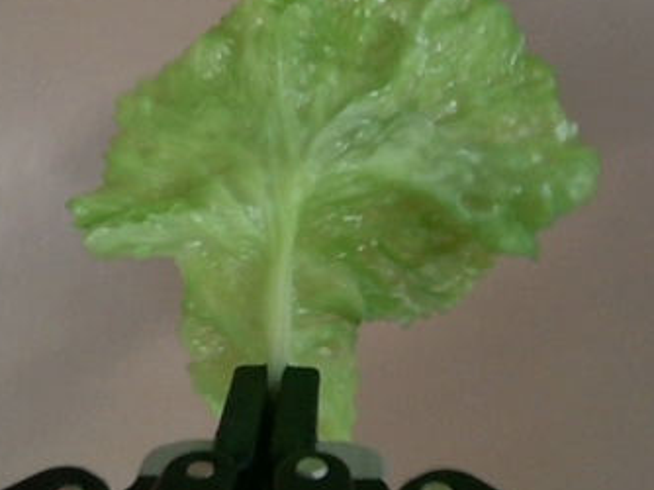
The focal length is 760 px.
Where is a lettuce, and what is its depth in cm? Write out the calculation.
Position in the image: (361, 138)
Edge pixels: (183, 319), (502, 6)
Span in pixels = √((502 − 183)² + (319 − 6)²) = 447 px
True span ≈ 12.8 cm
Distance = focal length × true span / span in pixels = 760 × 12.8 / 447 = 21.8 cm
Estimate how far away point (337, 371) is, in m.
0.220
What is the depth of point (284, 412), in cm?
14.1
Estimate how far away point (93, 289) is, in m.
0.344
